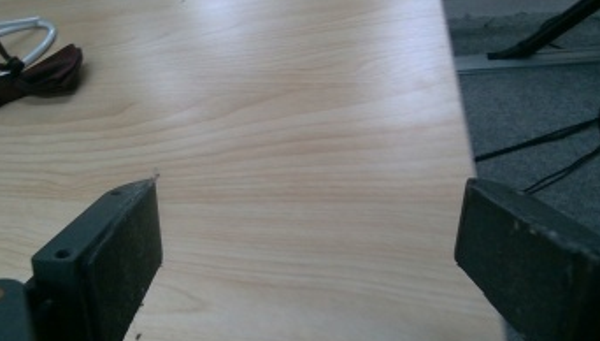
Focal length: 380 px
What is the depth value of pixel column 285, row 48?
26.1 centimetres
Distance of pixel column 288, row 192 from the lens?
17.3 centimetres
How far do you reckon pixel column 285, row 48 is from pixel column 348, row 4?
6.6 centimetres
how far apart pixel column 307, row 224 and pixel column 539, row 218
9.5 centimetres
What's the z-distance of pixel column 214, row 192 from the camera?
18.1 centimetres
